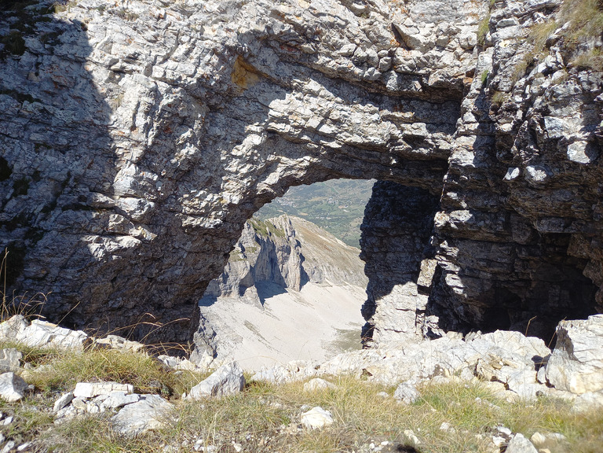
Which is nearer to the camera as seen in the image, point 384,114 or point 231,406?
point 231,406

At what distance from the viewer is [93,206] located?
12250 millimetres

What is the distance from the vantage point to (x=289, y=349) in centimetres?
6912

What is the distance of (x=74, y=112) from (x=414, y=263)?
19783 millimetres

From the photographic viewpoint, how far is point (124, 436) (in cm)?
429

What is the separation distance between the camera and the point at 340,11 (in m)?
13.1

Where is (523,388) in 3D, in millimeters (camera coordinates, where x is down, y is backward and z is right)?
(2808, -6258, 3860)

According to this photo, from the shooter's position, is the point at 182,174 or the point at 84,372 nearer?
the point at 84,372

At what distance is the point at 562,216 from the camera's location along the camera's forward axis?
36.2ft

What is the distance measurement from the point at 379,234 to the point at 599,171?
51.3 ft

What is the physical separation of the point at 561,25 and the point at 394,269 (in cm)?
1657

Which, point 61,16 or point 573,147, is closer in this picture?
point 573,147

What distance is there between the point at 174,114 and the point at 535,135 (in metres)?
11.6

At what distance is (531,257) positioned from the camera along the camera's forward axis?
1344 cm

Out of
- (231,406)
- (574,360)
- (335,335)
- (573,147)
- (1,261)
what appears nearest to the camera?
(231,406)

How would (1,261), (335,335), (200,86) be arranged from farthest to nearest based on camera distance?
1. (335,335)
2. (200,86)
3. (1,261)

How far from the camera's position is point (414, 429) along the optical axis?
480 cm

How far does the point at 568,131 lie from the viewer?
899 cm

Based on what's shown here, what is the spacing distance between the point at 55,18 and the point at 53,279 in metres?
8.53

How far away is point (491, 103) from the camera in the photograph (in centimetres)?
1138

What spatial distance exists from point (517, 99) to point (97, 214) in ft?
44.9

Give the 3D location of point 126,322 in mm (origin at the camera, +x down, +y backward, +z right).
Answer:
(3937, -14719, -7151)

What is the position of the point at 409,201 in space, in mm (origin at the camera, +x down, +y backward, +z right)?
(-1661, -24156, 7252)
